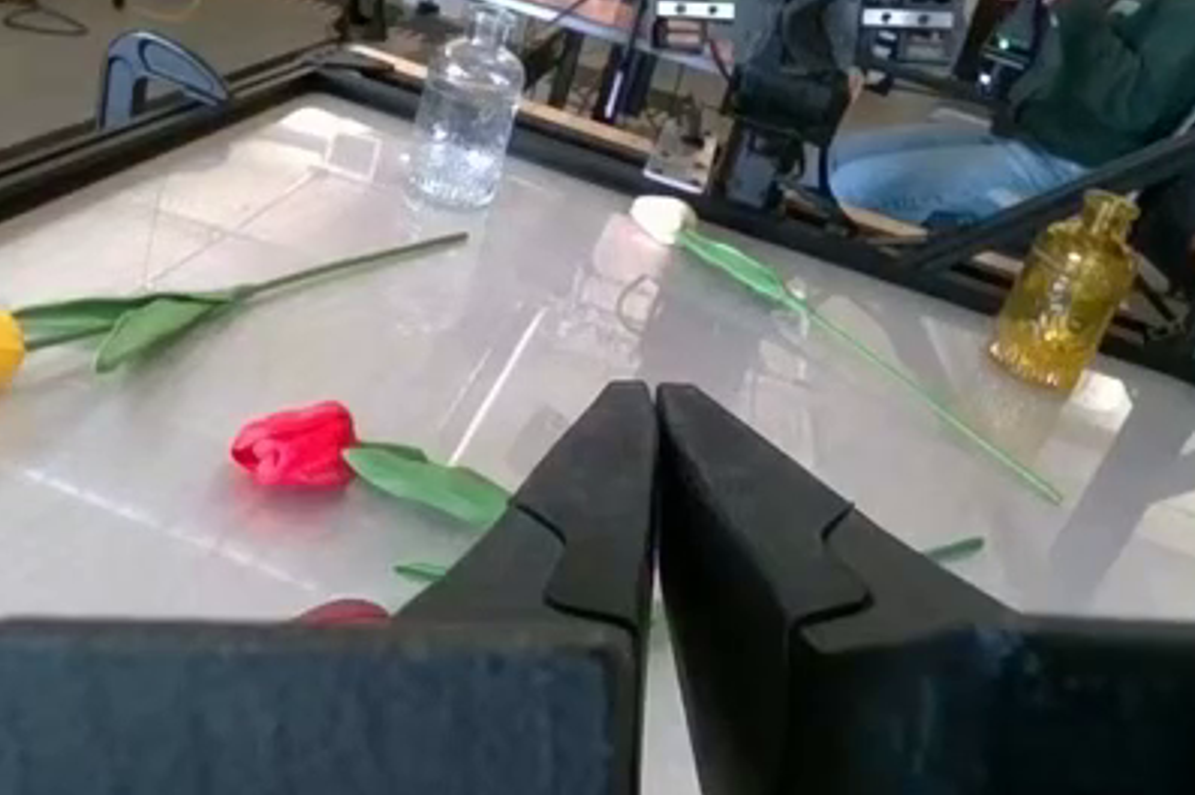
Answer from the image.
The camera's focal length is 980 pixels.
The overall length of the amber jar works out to 0.131 m.
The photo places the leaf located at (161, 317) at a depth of 0.428 m.
